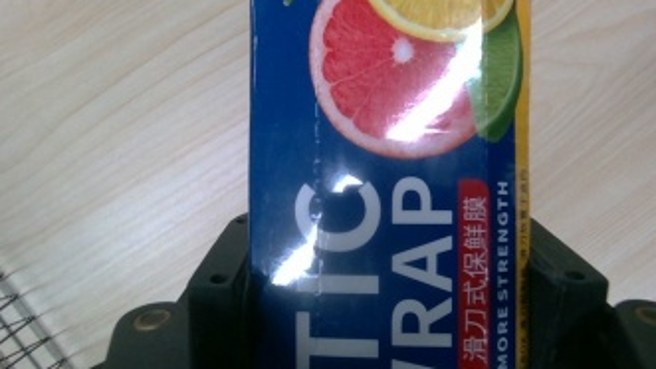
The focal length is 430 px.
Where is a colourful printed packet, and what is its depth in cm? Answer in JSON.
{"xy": [391, 219], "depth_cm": 7.5}
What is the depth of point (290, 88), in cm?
7.6
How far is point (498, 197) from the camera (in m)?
0.075
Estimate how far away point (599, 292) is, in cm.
7.1
